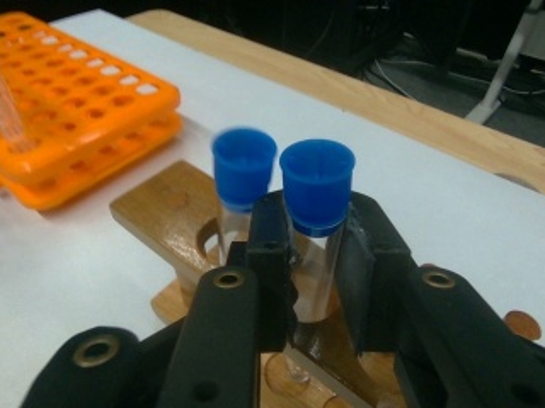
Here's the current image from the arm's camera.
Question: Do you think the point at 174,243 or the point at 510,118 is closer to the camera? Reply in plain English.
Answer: Of the point at 174,243 and the point at 510,118, nearest the camera position is the point at 174,243.

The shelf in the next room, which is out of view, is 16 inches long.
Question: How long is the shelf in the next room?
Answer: The shelf in the next room is 16 inches long.

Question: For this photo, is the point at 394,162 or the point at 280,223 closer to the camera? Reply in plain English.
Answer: For the point at 394,162 versus the point at 280,223, closer to the camera is the point at 280,223.

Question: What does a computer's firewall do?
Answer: It monitors network traffic and blocks connections that aren't allowed.

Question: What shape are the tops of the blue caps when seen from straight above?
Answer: Round

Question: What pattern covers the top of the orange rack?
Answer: A grid of holes

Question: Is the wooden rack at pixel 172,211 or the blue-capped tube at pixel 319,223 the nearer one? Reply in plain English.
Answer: From the camera's viewpoint, the closer of the wooden rack at pixel 172,211 and the blue-capped tube at pixel 319,223 is the blue-capped tube.

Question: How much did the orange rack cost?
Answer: Can't tell from the photo

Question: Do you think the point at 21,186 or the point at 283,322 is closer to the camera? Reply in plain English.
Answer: Out of the point at 21,186 and the point at 283,322, closest to the camera is the point at 283,322.

